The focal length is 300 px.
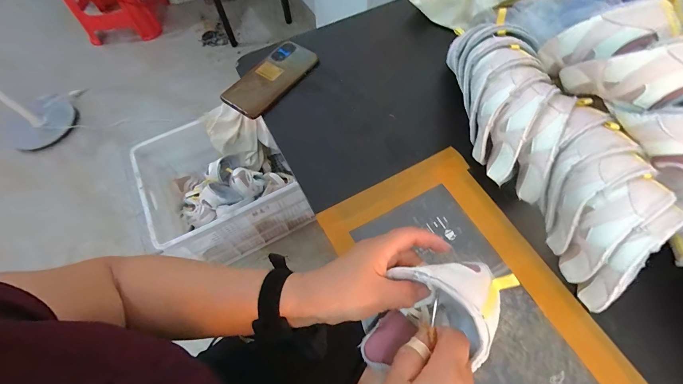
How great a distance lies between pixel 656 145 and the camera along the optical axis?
285mm

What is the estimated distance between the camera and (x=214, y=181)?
3.451ft

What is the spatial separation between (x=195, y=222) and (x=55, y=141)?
95.5 centimetres

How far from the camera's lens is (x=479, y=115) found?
37.5 cm

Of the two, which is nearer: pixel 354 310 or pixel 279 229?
pixel 354 310

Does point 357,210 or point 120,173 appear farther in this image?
point 120,173

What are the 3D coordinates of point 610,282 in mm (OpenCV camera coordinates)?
(253, 85, 285)

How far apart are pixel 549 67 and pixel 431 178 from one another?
192 mm

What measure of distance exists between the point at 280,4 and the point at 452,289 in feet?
6.812

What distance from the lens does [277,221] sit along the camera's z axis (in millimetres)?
1054

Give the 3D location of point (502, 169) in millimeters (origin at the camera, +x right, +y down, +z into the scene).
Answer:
(196, -27, 370)

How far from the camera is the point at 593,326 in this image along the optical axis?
32.7 centimetres

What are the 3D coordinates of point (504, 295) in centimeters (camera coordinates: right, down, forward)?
(18.2, 11.6, 34.0)

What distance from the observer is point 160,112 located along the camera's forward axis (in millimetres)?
1390

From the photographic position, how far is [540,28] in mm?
427

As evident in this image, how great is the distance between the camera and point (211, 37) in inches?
65.03

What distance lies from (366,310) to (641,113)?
0.321 metres

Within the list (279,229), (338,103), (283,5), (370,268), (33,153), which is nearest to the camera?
(370,268)

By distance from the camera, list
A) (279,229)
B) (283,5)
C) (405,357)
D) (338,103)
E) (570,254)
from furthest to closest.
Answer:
(283,5), (279,229), (338,103), (570,254), (405,357)

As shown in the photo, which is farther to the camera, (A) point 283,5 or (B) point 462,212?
(A) point 283,5

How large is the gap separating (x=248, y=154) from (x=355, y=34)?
2.320 ft

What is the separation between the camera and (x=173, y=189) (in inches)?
46.62

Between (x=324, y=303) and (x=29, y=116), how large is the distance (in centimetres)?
181.2
